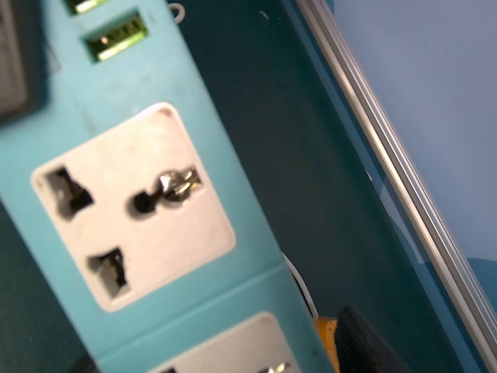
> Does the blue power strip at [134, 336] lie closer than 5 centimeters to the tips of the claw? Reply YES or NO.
YES
